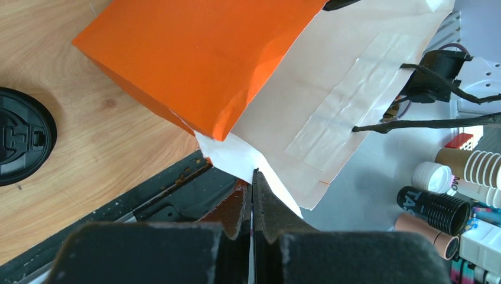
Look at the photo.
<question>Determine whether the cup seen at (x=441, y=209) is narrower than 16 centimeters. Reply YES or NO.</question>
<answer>YES</answer>
